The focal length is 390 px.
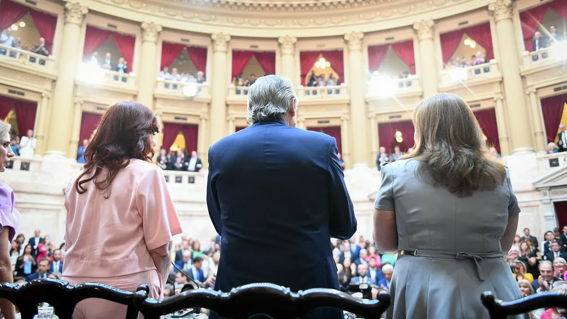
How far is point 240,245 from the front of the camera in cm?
168

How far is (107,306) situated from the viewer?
5.32 ft

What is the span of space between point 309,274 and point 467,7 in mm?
16165

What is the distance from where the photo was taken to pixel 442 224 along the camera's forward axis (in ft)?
5.55

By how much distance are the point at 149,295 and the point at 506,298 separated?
1.55 meters

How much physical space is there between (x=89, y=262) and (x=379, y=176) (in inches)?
555

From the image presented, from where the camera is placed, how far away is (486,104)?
1455 cm

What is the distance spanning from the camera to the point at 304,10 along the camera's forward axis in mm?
16703

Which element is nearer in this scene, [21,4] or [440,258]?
[440,258]

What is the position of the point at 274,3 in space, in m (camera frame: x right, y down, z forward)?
(-0.37, -6.64, 16.53)

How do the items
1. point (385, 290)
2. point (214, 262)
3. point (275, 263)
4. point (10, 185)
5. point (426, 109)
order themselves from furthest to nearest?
point (10, 185)
point (214, 262)
point (426, 109)
point (275, 263)
point (385, 290)

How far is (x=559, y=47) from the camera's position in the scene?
13.2 metres

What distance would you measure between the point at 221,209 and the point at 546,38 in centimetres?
1585

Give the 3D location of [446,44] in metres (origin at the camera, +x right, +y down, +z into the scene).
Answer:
(6.57, -4.64, 15.62)

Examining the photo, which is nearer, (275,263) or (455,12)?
(275,263)

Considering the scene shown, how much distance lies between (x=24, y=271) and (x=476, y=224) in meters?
9.54

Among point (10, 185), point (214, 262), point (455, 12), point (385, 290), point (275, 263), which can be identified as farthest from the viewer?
point (455, 12)

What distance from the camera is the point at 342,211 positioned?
1.73 m

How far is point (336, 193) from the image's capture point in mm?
1728

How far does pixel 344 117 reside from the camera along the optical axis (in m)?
16.0

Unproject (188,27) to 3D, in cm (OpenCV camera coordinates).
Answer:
(-392, -546, 1608)

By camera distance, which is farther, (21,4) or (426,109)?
(21,4)

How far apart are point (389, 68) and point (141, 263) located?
16.7 meters
